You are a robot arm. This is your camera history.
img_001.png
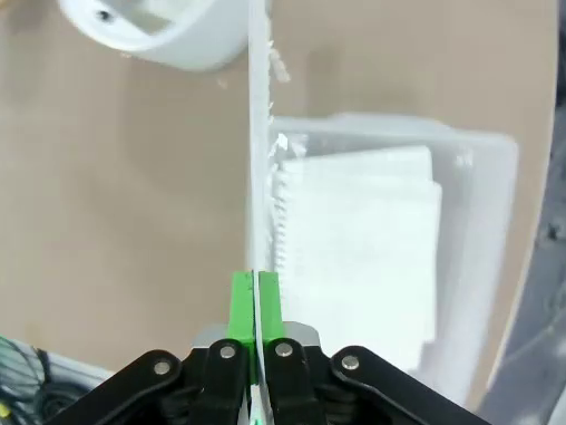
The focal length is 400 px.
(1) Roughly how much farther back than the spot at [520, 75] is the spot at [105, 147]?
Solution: Something like 67 millimetres.
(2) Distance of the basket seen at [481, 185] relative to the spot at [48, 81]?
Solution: Estimated: 481 millimetres.
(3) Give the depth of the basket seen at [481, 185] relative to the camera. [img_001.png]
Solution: Roughly 362 millimetres.
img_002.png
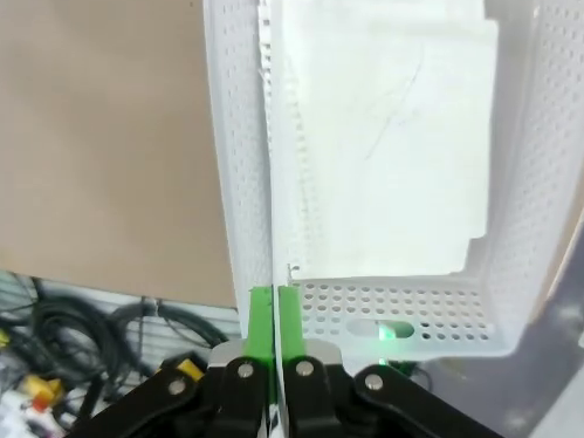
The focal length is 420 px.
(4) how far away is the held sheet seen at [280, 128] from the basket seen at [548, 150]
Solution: Estimated: 183 millimetres.
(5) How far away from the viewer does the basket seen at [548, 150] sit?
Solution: I'd say 238 millimetres.
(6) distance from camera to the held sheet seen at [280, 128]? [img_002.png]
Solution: About 293 millimetres.
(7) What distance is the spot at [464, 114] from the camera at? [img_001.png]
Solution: Maybe 351 millimetres.
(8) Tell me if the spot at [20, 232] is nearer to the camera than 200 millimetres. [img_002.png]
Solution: No.
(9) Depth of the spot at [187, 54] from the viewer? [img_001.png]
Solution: About 293 millimetres from the camera.
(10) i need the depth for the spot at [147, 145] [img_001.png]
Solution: Estimated at 396 millimetres.
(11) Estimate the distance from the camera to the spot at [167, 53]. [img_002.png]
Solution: Roughly 280 millimetres from the viewpoint.
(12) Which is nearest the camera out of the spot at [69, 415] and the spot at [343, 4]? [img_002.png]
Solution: The spot at [343, 4], I think.
